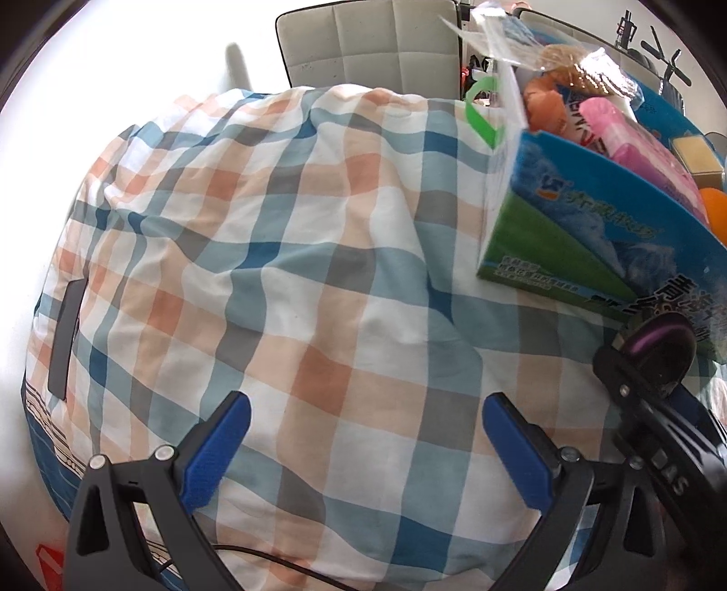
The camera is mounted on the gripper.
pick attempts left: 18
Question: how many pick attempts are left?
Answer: there are 18 pick attempts left.

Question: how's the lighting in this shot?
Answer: it's bright, with the wall on the left looking washed out.

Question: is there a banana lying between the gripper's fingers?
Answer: no, there isn't

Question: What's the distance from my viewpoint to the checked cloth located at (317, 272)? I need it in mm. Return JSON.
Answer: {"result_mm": 166}

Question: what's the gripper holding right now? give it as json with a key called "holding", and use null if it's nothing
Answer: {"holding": null}

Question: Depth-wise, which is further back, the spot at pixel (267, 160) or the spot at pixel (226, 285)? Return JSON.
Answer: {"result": "spot at pixel (267, 160)"}

